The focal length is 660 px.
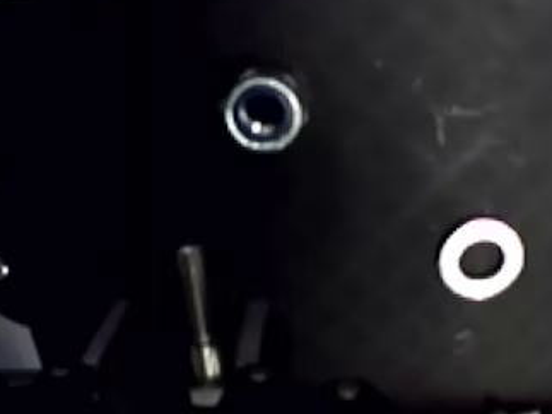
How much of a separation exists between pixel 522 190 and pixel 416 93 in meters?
0.039

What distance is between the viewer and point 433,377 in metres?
0.190

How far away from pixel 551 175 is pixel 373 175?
47mm

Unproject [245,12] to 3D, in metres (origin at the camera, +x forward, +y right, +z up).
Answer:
(0.150, -0.007, 0.046)

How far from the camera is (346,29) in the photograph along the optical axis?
151 mm

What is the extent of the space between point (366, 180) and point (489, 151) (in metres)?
0.033

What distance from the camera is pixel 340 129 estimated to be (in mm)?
161

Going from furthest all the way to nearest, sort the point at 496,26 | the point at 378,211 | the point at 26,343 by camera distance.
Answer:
the point at 26,343 > the point at 378,211 > the point at 496,26

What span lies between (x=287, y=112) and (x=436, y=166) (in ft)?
0.137

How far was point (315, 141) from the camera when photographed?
162mm

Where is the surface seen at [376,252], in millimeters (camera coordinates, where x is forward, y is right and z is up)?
(174, 27, -12)

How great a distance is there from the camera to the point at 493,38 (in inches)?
5.86

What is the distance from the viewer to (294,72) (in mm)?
156

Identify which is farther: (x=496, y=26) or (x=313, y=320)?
(x=313, y=320)

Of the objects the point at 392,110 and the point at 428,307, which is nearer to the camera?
the point at 392,110

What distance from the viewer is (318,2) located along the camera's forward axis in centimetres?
14.9

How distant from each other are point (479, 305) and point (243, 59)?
0.309 ft

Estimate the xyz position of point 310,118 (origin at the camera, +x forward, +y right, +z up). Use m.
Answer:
(0.160, 0.008, 0.022)

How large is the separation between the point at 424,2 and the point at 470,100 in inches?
1.06

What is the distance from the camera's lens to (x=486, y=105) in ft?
0.510

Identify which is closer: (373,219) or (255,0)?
(255,0)

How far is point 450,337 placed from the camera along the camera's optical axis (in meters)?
0.184

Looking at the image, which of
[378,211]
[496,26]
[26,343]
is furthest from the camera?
[26,343]
